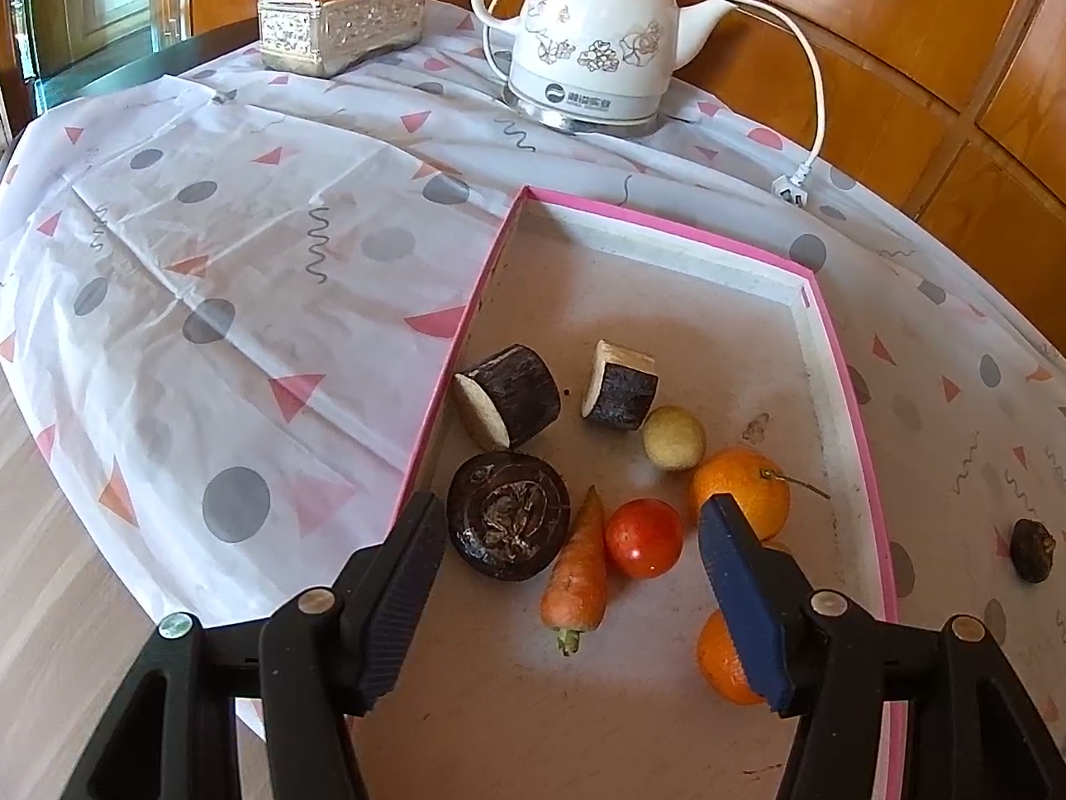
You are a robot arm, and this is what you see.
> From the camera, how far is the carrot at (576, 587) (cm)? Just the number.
15.1
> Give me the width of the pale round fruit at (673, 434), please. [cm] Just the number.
2.5
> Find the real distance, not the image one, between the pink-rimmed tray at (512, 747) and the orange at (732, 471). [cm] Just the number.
12.5
